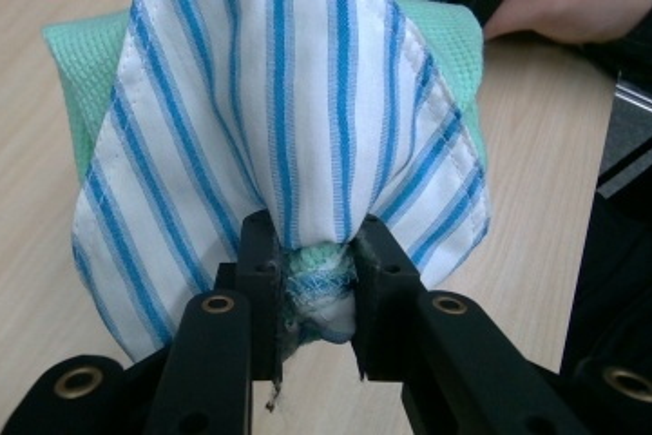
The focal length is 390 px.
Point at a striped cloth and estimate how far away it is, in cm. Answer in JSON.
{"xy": [285, 113], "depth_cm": 8.4}
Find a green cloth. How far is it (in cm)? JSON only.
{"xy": [84, 40], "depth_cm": 10.9}
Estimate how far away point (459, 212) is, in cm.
10.5
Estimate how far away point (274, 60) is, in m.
0.082
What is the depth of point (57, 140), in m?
0.248
